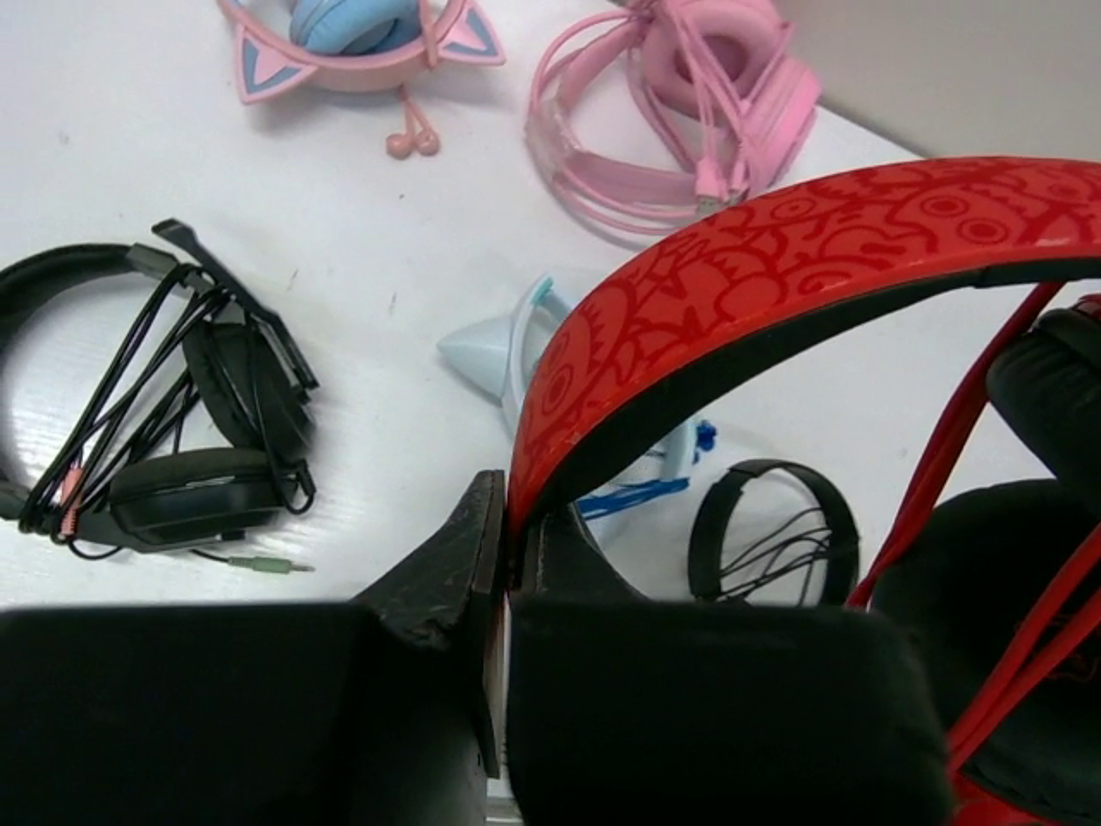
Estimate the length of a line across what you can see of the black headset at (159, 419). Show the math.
Actual size: about 16.3 cm
Edge pixels: (159, 224), (159, 549)
Size in the image = 549 - 224 = 325 px
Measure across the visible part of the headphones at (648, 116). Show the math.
Actual size: about 19.6 cm
Edge pixels: (537, 163), (790, 58)
Size in the image = sqrt((790 - 537)^2 + (163 - 58)^2) = 274 px
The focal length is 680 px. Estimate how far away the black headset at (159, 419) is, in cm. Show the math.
Distance = focal length * actual size / size in the image = 680 * 16.3 / 325 = 34.1 cm
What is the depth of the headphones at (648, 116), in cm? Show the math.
Distance = focal length * actual size / size in the image = 680 * 19.6 / 274 = 48.6 cm
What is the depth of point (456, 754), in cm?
6.5
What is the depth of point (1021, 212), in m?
0.084
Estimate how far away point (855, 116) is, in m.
0.618
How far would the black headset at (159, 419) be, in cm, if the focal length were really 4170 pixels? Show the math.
Distance = focal length * actual size / size in the image = 4170 * 16.3 / 325 = 209.1 cm
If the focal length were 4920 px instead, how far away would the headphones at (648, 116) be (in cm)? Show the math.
Distance = focal length * actual size / size in the image = 4920 * 19.6 / 274 = 351.9 cm
